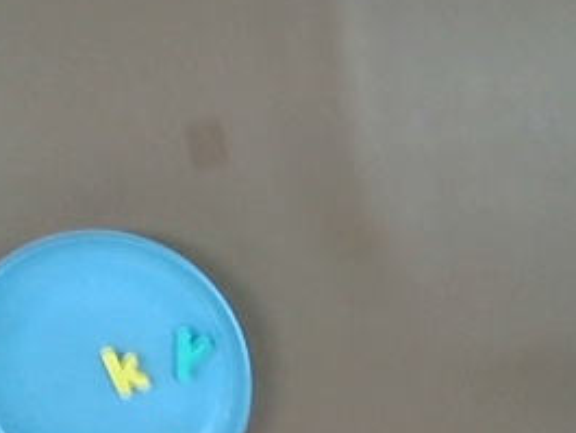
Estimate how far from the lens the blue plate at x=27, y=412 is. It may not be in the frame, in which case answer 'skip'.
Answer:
Depth: 54.4 centimeters.
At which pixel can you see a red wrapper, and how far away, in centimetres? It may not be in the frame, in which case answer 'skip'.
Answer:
skip
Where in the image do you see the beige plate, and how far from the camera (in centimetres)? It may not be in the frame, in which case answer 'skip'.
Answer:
skip
